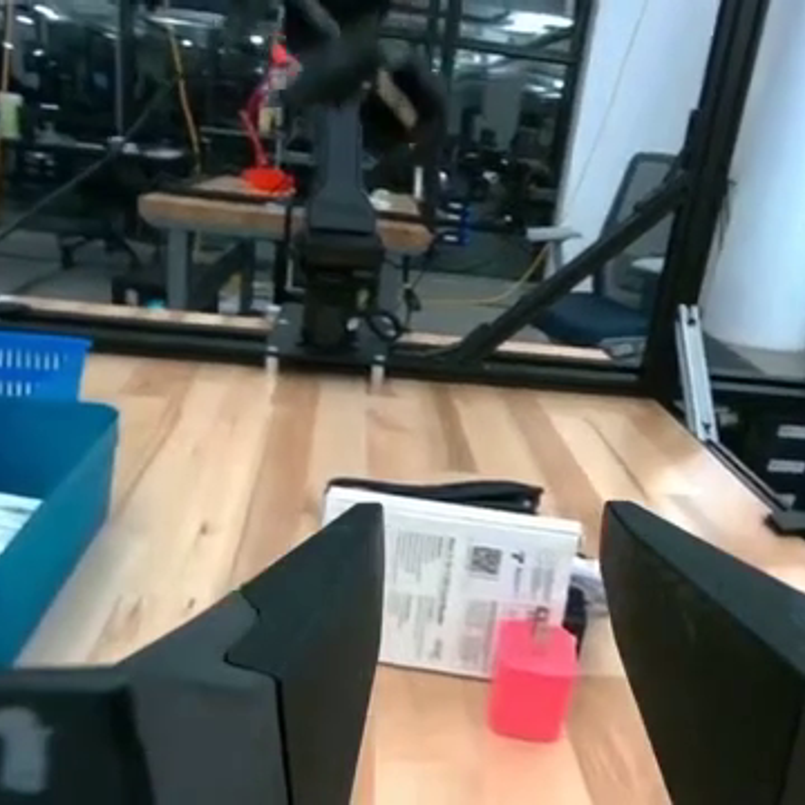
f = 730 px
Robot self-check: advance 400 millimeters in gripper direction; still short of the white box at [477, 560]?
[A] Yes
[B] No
B
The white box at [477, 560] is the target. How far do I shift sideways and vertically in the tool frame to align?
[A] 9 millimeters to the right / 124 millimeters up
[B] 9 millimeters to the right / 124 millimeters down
B
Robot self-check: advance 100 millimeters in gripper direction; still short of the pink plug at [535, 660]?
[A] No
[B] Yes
B
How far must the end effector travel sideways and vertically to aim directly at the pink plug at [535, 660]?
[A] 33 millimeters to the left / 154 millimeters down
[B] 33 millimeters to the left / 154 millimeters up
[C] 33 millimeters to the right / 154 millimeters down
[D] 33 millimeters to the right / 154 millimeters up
C
